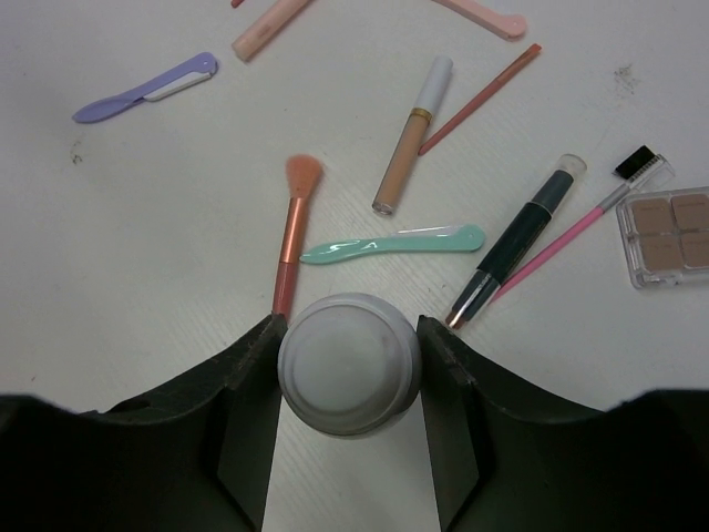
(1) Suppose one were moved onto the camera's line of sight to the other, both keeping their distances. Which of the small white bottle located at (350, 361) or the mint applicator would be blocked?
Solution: The mint applicator
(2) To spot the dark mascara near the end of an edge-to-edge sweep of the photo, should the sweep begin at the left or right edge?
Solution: Left
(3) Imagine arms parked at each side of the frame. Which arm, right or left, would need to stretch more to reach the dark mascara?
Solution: Left
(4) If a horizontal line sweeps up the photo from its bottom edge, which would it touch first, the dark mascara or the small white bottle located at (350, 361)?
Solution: The small white bottle
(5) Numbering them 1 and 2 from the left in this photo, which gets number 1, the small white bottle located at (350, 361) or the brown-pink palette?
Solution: The small white bottle
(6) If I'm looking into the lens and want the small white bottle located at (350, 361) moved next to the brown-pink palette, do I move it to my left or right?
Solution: Left
